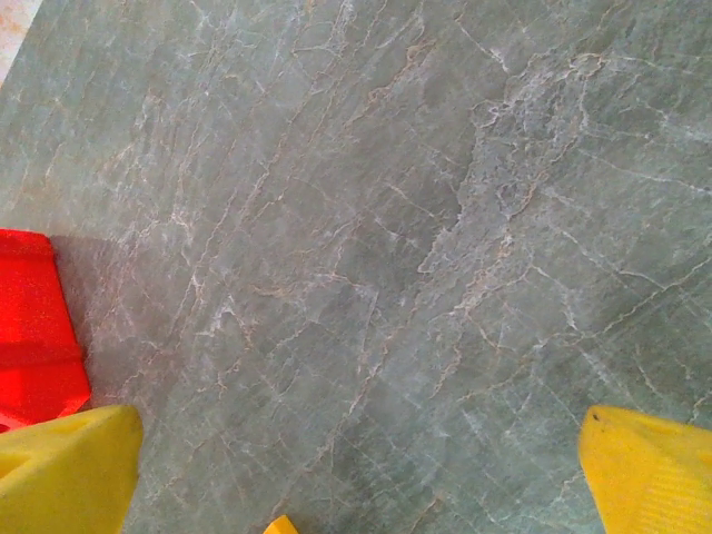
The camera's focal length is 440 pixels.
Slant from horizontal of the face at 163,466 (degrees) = 0
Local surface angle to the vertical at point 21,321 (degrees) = 7
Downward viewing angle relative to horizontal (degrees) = 57
